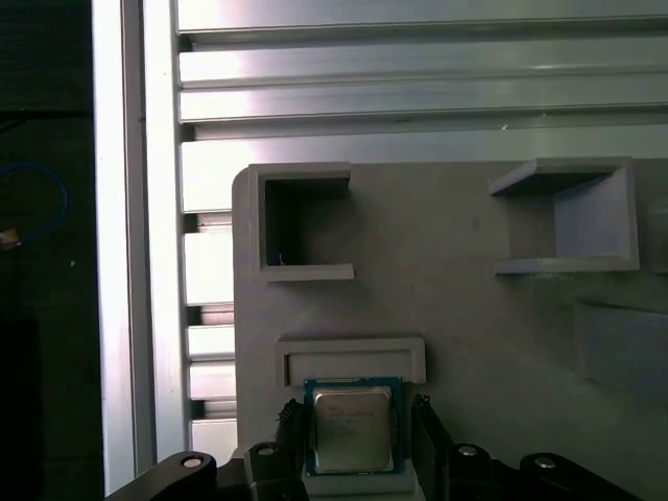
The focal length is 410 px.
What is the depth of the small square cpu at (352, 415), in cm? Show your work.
True size: about 3.5 cm
Endpoints: (352, 380), (354, 473)
Size in the image = sqrt((354 - 352)^2 + (473 - 380)^2) = 93 px
Distance from the camera = focal length * true size / size in the image = 410 * 3.5 / 93 = 15.4 cm
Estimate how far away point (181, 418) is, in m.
0.176
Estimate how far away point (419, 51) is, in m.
0.183
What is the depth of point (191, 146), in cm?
17.9
